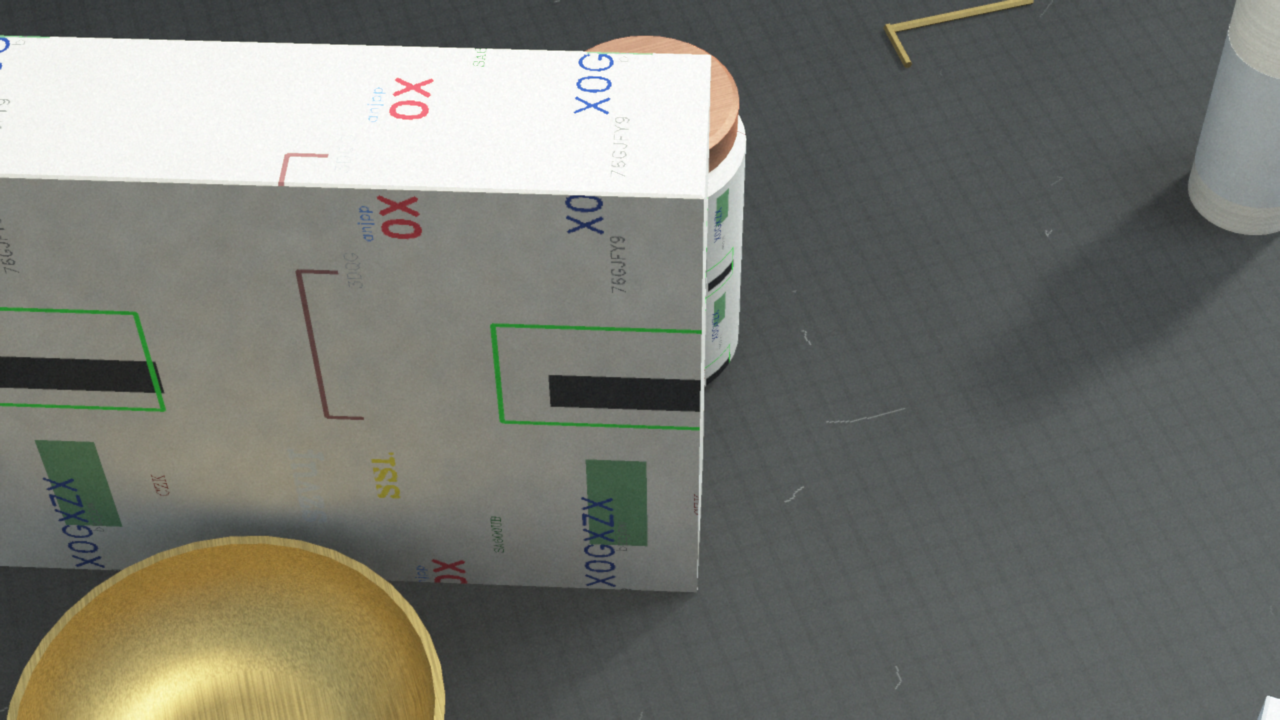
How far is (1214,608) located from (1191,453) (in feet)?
0.21

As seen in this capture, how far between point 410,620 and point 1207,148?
0.36 meters

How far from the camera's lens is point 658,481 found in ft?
2.22

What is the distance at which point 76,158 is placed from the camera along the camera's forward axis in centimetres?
58.8

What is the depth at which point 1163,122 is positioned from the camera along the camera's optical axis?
2.838 ft

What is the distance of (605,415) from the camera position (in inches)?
25.65

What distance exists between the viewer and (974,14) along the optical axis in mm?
905

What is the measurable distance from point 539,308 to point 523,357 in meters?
0.02

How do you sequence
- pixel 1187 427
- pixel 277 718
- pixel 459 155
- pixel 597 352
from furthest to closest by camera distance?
pixel 1187 427, pixel 277 718, pixel 597 352, pixel 459 155

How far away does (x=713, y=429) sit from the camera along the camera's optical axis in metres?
0.77

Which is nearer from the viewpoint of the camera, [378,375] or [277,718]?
[378,375]

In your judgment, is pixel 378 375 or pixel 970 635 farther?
pixel 970 635

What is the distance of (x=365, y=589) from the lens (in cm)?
68.8

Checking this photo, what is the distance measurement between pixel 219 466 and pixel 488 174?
160 millimetres

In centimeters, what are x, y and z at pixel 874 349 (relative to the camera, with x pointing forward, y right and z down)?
(79.1, 8.6, -0.4)

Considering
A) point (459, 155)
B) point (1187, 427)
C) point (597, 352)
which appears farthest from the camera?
point (1187, 427)

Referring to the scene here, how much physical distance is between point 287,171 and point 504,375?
0.10 meters

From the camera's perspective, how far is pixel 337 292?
2.015ft

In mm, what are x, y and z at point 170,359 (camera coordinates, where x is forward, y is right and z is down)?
(642, -140, 0)

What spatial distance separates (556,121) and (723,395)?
0.21 m

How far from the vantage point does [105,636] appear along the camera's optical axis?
0.69m

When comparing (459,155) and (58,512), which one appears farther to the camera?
(58,512)

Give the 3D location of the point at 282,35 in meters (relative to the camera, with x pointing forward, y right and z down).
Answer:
(0.904, -0.150, -0.136)
